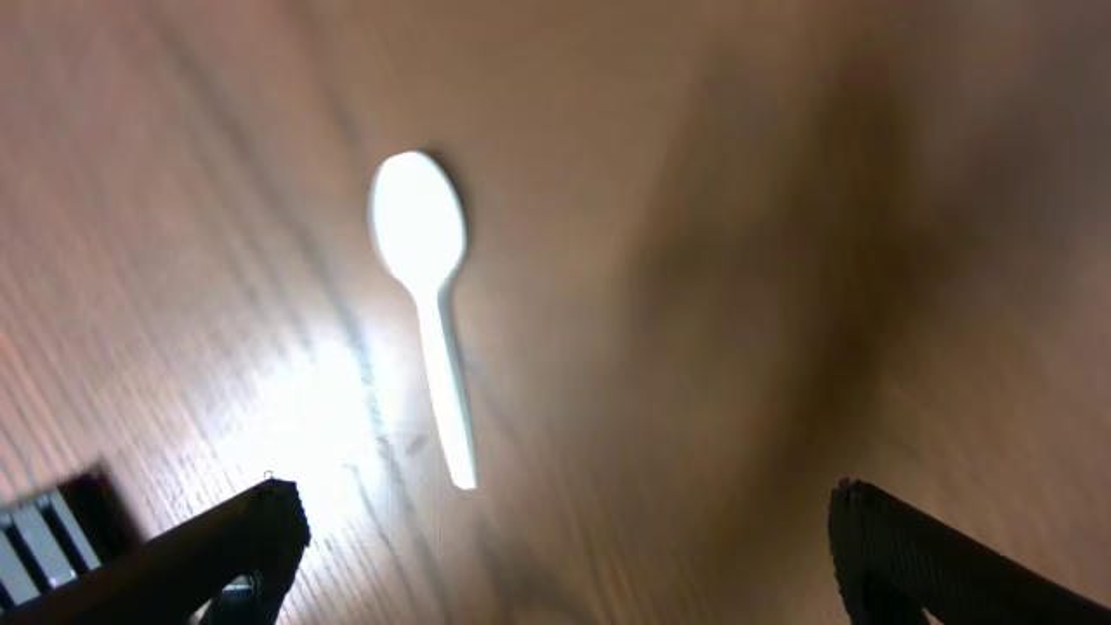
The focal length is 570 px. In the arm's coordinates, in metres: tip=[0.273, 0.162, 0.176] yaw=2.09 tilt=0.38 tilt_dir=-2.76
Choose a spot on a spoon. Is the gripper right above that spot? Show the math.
Spoon: at (419, 233)
Spot straight below the gripper: (537, 349)
Offset right in the image ≈ -0.057 m
Offset up in the image ≈ 0.058 m
Image right, in the arm's axes = (cos(yaw), sin(yaw)) = (cos(2.09), sin(2.09)) = (-0.496, 0.868)
Image up, in the arm's axes = (-sin(yaw), cos(yaw)) = (-0.868, -0.496)
Move = offset right × image right + offset up × image up = -0.057 × (-0.496, 0.868) + 0.058 × (-0.868, -0.496) = (-0.022, -0.078) m
Target = tip + move = (0.273, 0.162) + (-0.022, -0.078) = (0.251, 0.084) m
Distance to move = √((-0.022)² + (-0.078)²) = 0.081 m
Lined up (within 0.02 m)? 0.081 ≥ 0.02, so no
